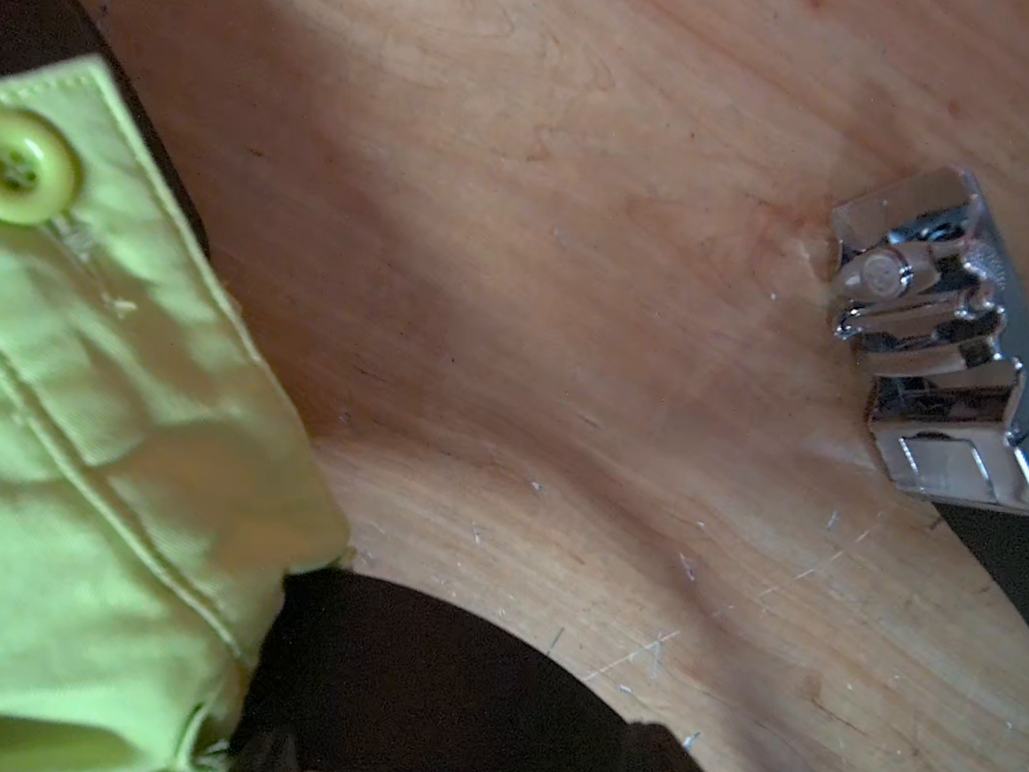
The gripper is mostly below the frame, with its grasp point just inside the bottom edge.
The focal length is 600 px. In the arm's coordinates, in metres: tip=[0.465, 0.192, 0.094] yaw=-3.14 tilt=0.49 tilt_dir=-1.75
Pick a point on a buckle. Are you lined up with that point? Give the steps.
Buckle: pixel (938, 325)
Going straight down, the gripper lands at: (441, 620)
Offset right in the image ≈ 0.125 m
Offset up in the image ≈ 0.078 m
Image right, in the arm's axes = (cos(yaw), sin(yaw)) = (cos(-3.14), sin(-3.14)) = (-1.000, -0.002)
Image up, in the arm's axes = (-sin(yaw), cos(yaw)) = (0.002, -1.000)
Move = offset right × image right + offset up × image up = 0.125 × (-1.000, -0.002) + 0.078 × (0.002, -1.000) = (-0.125, -0.078) m
Goal = tip + move = (0.465, 0.192) + (-0.125, -0.078) = (0.340, 0.114) m
Distance to move = √((-0.125)² + (-0.078)²) = 0.147 m
Lined up (within 0.02 m)? 0.147 ≥ 0.02, so no
